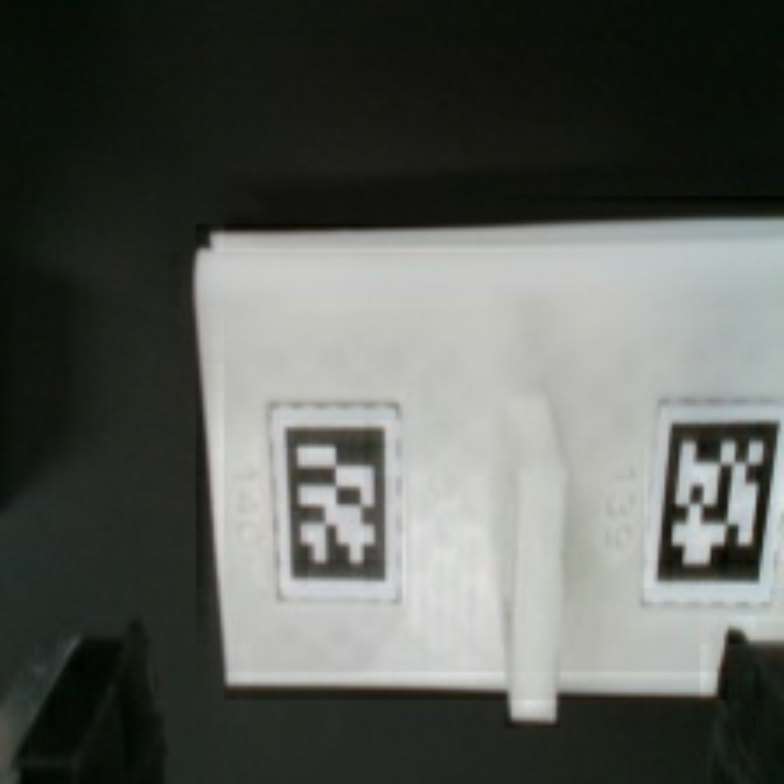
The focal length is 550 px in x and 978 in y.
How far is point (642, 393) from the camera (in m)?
0.103
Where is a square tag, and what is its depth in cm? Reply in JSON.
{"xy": [337, 470], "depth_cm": 11.0}
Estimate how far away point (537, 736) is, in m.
0.137
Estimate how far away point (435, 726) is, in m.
0.137
